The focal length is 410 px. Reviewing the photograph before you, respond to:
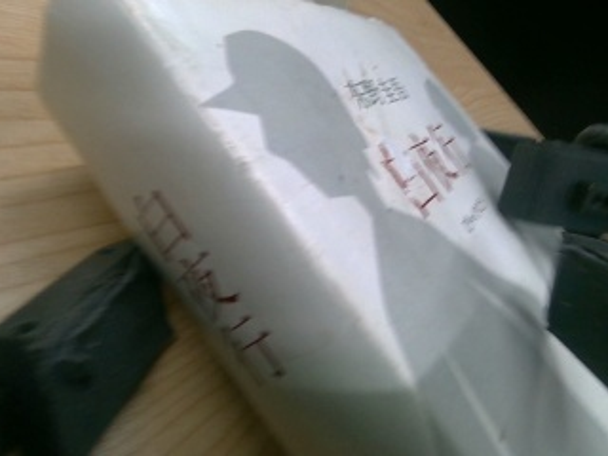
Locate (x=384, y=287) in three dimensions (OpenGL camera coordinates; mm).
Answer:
(13, -10, -68)

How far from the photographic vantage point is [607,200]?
0.106m

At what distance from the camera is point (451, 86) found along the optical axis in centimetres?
34.5

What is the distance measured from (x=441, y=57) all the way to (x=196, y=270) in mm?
381

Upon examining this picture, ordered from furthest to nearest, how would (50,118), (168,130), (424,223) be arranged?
(50,118) > (424,223) > (168,130)

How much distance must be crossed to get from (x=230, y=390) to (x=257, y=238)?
0.053 m

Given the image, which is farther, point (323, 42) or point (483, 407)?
point (323, 42)

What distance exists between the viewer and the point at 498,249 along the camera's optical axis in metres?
0.099

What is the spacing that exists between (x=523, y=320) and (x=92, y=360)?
8.6cm

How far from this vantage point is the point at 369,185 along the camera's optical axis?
80mm

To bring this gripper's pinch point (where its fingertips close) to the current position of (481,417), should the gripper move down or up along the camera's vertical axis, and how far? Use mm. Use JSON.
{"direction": "down", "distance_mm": 25}

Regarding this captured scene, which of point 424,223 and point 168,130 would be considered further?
point 424,223

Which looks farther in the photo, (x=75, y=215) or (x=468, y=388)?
(x=75, y=215)

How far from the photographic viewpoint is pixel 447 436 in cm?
6.2

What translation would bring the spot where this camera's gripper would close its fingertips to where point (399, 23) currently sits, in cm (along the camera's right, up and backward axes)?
(7.2, 18.5, -24.5)

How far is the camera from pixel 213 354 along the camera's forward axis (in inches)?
3.74

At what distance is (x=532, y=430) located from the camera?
0.075 m

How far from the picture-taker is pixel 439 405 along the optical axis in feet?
0.207

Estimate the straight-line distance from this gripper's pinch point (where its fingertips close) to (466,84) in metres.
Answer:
0.330

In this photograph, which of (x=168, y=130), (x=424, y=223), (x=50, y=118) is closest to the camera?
(x=168, y=130)

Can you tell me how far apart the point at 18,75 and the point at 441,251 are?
119mm

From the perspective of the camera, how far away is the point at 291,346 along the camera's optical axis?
0.064m

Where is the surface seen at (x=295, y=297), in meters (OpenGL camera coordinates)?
(-0.001, -0.011, -0.063)

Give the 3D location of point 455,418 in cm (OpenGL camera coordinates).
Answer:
(2.4, -3.0, -6.4)

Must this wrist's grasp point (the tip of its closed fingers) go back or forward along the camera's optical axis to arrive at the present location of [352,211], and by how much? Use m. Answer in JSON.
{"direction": "back", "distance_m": 0.040}

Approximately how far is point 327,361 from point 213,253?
24 mm

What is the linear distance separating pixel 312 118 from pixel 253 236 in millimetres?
29
